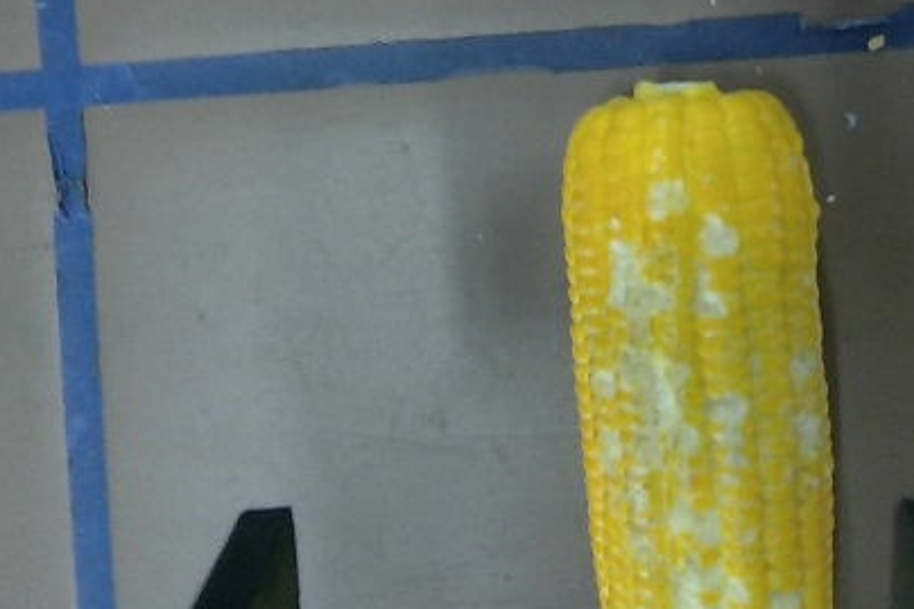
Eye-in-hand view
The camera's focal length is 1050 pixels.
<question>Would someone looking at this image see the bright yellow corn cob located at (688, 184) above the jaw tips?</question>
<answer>yes</answer>
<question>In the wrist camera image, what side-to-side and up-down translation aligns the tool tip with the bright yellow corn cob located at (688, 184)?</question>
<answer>2.1cm right; 4.9cm up</answer>
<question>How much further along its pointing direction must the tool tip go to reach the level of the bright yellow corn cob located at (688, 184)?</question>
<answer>4.0cm</answer>
